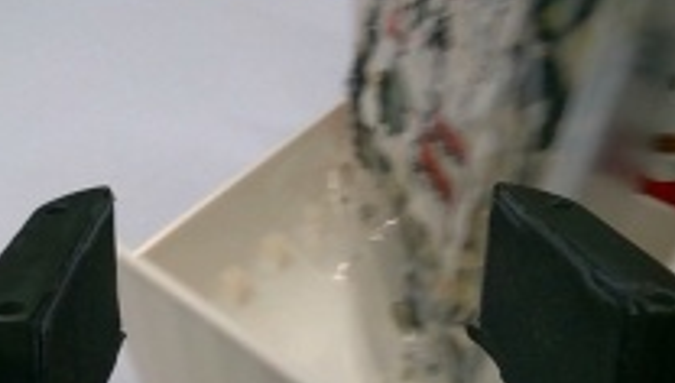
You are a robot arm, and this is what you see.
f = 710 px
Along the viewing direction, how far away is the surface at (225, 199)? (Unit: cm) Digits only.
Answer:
25.9
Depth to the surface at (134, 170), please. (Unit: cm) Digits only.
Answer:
35.1
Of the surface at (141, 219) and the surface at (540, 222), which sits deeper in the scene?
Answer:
surface at (141, 219)
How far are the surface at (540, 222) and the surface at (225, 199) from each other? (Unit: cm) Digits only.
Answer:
18.0
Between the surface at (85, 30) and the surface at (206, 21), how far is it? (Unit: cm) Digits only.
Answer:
8.3
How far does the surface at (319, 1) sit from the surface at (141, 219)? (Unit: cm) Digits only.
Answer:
25.0
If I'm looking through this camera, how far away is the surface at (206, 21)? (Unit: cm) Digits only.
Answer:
48.2
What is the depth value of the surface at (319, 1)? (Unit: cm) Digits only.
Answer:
50.7
